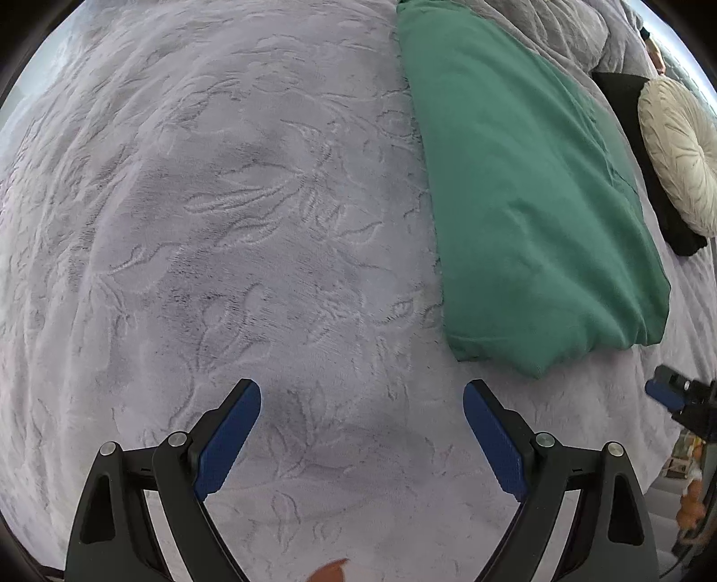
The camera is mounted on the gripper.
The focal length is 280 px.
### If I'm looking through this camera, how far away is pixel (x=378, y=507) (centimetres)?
23 cm

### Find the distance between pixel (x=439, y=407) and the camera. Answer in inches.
10 in

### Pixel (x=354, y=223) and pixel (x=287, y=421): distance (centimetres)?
20 cm

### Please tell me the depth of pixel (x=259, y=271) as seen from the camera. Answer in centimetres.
23 cm

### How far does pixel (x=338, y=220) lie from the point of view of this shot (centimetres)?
26 cm

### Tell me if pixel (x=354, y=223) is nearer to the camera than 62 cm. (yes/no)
yes

